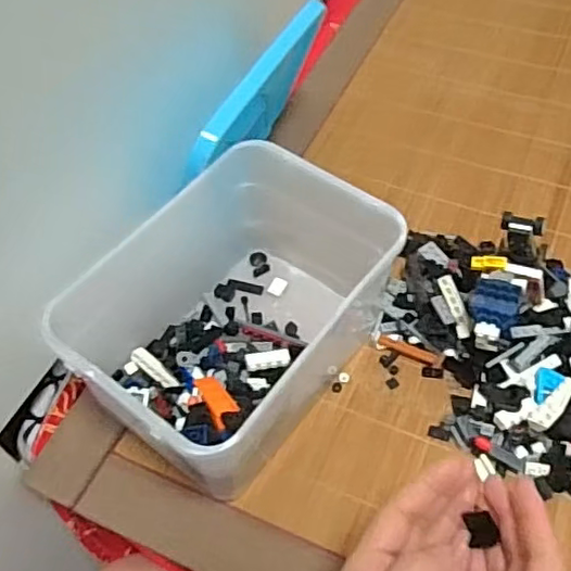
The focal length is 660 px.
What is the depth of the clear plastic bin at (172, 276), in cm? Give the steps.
Edge pixels: (329, 171), (120, 424)
Actual size ~ 23.2 cm
Size in pixels = sqrt((329 - 120)**2 + (424 - 171)**2) = 328 px
Depth = focal length * actual size / size in pixels = 660 * 23.2 / 328 = 46.7 cm
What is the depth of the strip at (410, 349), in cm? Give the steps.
Edge pixels: (377, 339), (442, 364)
Actual size ~ 5.3 cm
Size in pixels = sqrt((442 - 377)**2 + (364 - 339)**2) = 70 px
Depth = focal length * actual size / size in pixels = 660 * 5.3 / 70 = 50.0 cm
